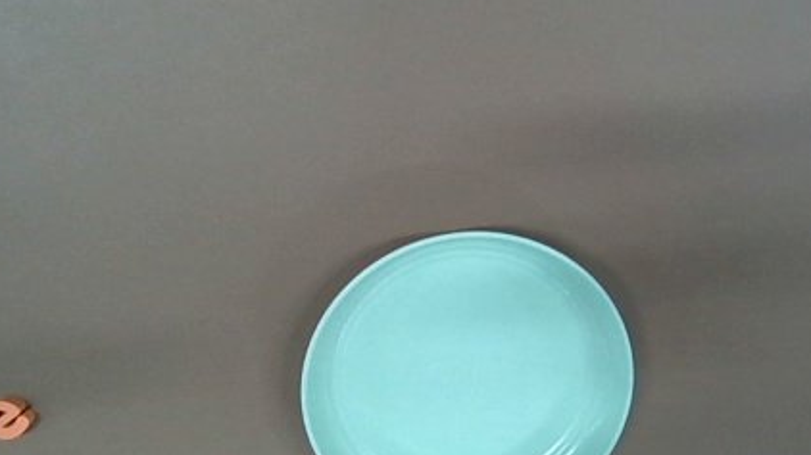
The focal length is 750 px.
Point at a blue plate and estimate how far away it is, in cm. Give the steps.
Position in the image: (467, 379)
Edge pixels: (302, 383), (631, 383)
Size in the image = 631 − 302 = 329 px
Real size ≈ 19.6 cm
Depth = focal length × real size / size in the image = 750 × 19.6 / 329 = 44.7 cm
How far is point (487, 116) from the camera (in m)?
0.42
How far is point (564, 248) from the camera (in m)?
0.45
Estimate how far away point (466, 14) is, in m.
0.40
